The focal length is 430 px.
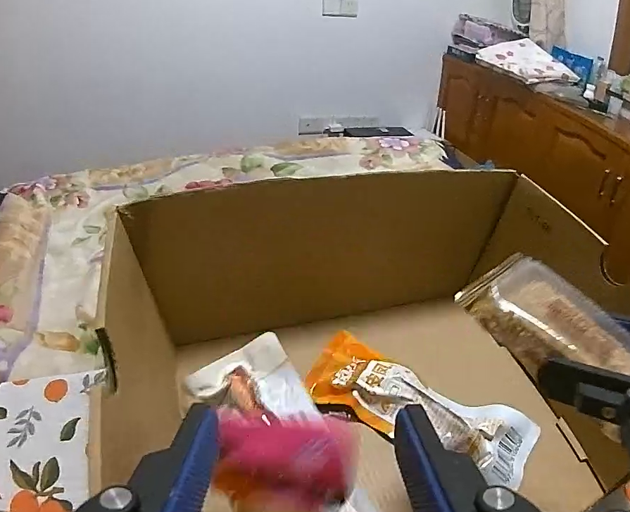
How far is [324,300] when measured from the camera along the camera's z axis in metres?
0.335

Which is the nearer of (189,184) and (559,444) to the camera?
(559,444)

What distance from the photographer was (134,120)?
5.871ft

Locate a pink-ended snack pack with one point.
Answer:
[285,511]

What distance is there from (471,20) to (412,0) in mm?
308

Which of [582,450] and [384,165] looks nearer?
[582,450]

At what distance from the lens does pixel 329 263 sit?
317 mm

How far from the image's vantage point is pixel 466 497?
0.239 ft

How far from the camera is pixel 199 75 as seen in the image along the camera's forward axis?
177.5 centimetres

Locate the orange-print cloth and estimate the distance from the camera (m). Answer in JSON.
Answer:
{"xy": [17, 455], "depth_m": 0.222}

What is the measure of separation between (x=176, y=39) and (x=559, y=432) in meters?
1.910

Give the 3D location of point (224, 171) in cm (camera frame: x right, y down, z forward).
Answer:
(-25.5, -24.2, 119.5)

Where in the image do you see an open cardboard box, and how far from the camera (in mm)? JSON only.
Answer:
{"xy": [312, 244], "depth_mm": 303}

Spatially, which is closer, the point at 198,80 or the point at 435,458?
the point at 435,458

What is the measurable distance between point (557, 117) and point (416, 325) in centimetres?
149.4

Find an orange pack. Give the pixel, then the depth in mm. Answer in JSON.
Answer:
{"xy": [361, 386], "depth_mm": 277}

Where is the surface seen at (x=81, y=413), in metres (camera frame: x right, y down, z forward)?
(-0.166, 0.107, 0.258)

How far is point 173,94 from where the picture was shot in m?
1.790

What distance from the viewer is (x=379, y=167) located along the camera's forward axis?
4.167 feet

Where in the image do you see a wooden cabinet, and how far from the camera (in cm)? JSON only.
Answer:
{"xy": [592, 167], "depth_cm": 130.1}

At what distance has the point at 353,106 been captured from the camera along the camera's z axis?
2104 millimetres

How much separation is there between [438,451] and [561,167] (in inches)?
66.52
